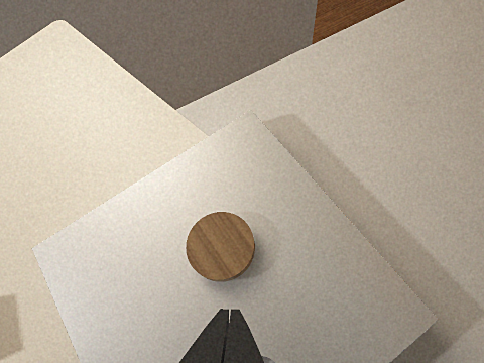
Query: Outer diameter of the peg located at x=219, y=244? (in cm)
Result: 4.8
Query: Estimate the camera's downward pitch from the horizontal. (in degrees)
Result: 66
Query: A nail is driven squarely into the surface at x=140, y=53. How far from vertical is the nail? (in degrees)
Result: 90
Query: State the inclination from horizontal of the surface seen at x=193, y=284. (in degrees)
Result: 0
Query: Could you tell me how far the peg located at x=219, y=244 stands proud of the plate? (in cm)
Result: 1.1
